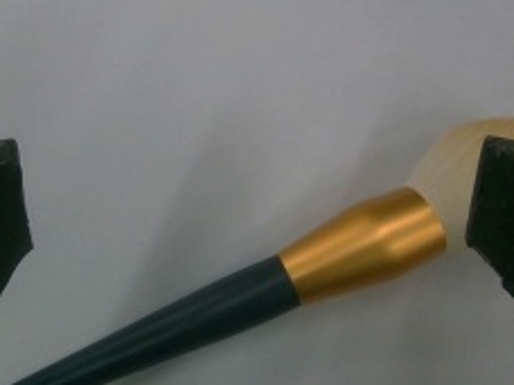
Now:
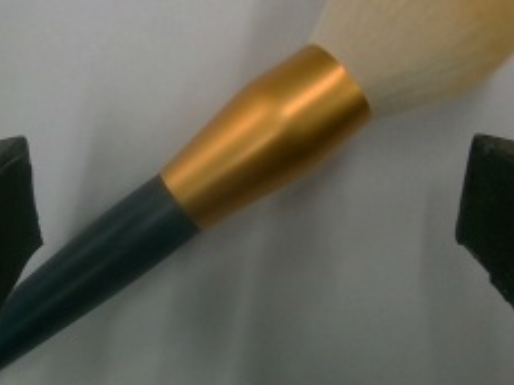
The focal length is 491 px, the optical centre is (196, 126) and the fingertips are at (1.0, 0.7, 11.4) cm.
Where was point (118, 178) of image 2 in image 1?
[235, 253]
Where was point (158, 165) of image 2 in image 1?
[277, 247]
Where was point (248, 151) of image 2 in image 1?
[351, 251]
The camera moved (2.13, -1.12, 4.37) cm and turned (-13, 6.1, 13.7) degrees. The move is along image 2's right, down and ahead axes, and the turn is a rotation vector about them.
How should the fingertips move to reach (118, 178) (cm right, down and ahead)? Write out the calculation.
Match in image 1: (235, 253)
Lens distortion: small
With the camera's turn undone = (235, 253) rotated by (13, -6.1, -13.7) degrees = (197, 133)
Shift in x = 197 - 118 = 79 px
Pixels from centre = 197 - 196 = 1 px
Depth = (focal length * move right - pixels from centre * move ahead) / shift = (491 * 2.13 - 1 * 4.37) / 79 = (1045.83 - 4.37) / 79 = 1041.46 / 79 = 13.2 cm
Right of the camera = (x - centre x) * depth / focal length = (118 - 196) * 13.2 / 491 = -2.1 cm
Down from the camera = (y - centre y) * depth / focal length = (178 - 126) * 13.2 / 491 = 1.4 cm
Offset = (right, down, depth) - fingertips = (-2.1, 1.4, 13.2) - (1.0, 0.7, 11.4) = (-3.1, 0.7, 1.8) cm
Between the fingers? no
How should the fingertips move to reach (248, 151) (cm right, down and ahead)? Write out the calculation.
Match in image 1: (351, 251)
Lens distortion: small
With the camera's turn undone = (351, 251) rotated by (13, -6.1, -13.7) degrees = (303, 104)
Shift in x = 303 - 248 = 55 px
Pixels from centre = 303 - 196 = 107 px
Depth = (focal length * move right - pixels from centre * move ahead) / shift = (491 * 2.13 - 107 * 4.37) / 55 = (1045.83 - 467.59) / 55 = 578.24 / 55 = 10.5 cm
Right of the camera = (x - centre x) * depth / focal length = (248 - 196) * 10.5 / 491 = 1.1 cm
Down from the camera = (y - centre y) * depth / focal length = (151 - 126) * 10.5 / 491 = 0.5 cm
Offset = (right, down, depth) - fingertips = (1.1, 0.5, 10.5) - (1.0, 0.7, 11.4) = (0.1, -0.2, -0.9) cm
Between the fingers? yes
